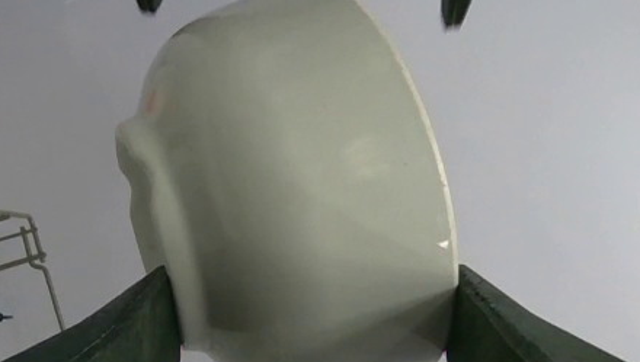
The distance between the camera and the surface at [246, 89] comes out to 12.4 centimeters.
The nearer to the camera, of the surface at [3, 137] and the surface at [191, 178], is the surface at [191, 178].
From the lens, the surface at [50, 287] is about 65.7 centimeters away.
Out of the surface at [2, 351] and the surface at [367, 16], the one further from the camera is the surface at [2, 351].
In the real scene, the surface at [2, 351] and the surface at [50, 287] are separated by 10.0 centimeters, point to point.
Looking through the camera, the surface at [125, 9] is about 73.3 centimeters away.
